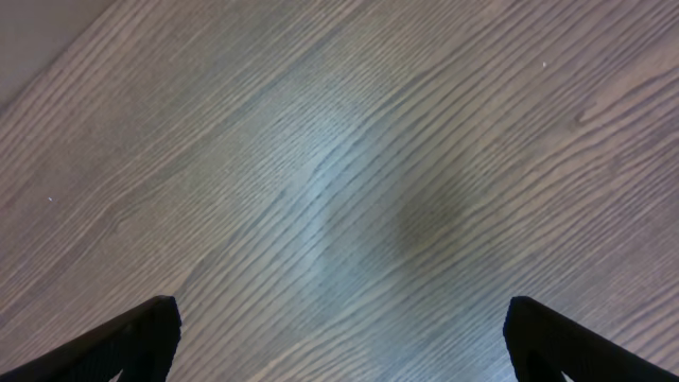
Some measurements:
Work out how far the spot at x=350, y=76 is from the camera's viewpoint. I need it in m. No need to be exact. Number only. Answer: 0.32
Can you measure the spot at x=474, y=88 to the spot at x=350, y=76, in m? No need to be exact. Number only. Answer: 0.11
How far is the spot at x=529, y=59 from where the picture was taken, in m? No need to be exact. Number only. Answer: 0.30
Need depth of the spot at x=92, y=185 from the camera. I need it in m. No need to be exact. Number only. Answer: 0.34
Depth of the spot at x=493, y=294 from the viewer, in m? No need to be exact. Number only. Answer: 0.31
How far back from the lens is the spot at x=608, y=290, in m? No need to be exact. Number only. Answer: 0.30
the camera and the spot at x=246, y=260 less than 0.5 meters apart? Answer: Yes
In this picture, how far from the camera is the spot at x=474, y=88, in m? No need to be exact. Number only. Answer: 0.31
